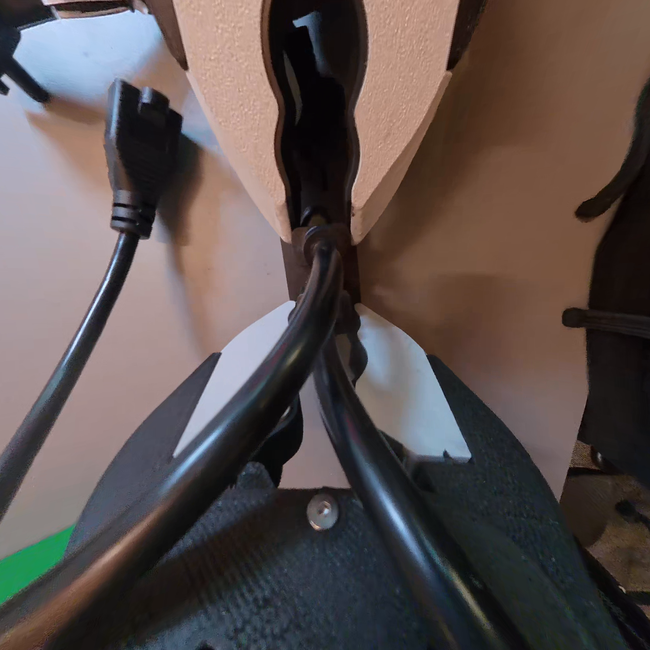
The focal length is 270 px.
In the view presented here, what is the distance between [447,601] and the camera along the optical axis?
40mm

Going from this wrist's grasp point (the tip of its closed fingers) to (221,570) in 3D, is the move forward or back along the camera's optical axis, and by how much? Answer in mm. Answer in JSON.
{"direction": "back", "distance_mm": 101}

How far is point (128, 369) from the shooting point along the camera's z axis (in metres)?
0.176

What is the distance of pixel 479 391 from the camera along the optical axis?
190 mm

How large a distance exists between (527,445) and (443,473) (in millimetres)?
196

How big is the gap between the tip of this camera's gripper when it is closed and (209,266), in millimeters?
77

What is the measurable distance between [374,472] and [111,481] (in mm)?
55

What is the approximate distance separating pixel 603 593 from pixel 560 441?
471 millimetres

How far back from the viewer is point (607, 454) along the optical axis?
0.196m

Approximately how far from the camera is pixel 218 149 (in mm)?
150

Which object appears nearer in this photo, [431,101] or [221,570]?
[221,570]

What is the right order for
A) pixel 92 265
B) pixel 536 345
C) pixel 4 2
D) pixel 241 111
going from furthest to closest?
pixel 536 345, pixel 92 265, pixel 4 2, pixel 241 111

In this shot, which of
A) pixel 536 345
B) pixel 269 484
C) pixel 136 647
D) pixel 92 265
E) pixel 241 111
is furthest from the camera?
pixel 536 345

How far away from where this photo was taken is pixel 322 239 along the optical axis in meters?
0.094

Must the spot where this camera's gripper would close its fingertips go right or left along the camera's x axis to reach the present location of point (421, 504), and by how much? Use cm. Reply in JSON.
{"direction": "right", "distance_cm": 1.8}

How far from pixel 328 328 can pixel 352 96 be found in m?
0.068

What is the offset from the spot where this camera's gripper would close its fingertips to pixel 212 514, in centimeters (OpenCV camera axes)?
(-2.0, 4.3, -9.5)

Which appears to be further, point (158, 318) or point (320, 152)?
point (158, 318)

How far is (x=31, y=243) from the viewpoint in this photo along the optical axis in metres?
0.157

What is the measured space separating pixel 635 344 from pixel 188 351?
0.879ft

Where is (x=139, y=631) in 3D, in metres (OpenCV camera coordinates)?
(-0.025, 0.042, 0.037)

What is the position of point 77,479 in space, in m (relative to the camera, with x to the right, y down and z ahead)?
(-0.175, 0.109, 0.192)

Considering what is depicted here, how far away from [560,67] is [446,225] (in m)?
0.096

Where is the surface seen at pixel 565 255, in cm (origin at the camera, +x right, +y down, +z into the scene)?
(15.0, -4.3, 17.0)

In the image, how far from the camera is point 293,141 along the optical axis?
0.125m

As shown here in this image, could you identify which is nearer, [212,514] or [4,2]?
[212,514]

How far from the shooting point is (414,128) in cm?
7.9
